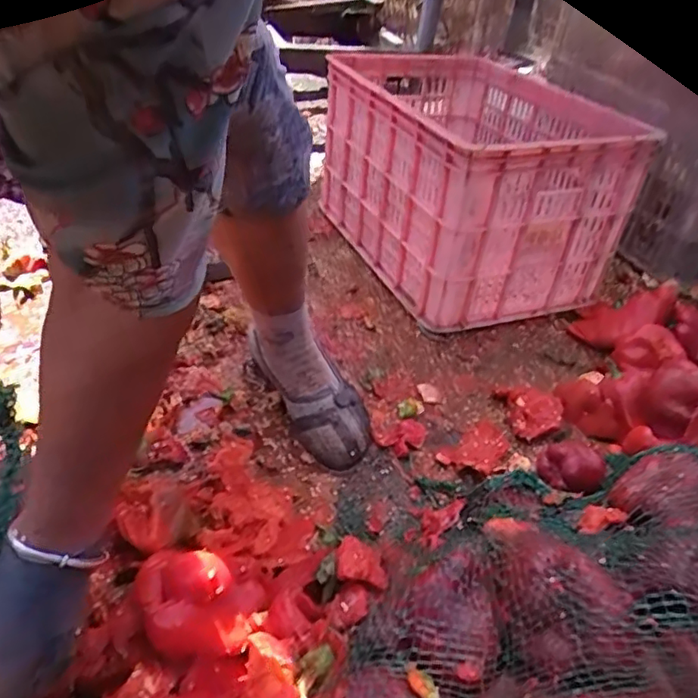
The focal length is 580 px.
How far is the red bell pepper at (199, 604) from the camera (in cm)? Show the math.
Endpoints: (142, 617), (246, 617)
True size ≈ 8.0 cm
Size in pixels = 246 - 142 = 104 px
Depth = focal length · true size / size in pixels = 580 · 8.0 / 104 = 44.6 cm
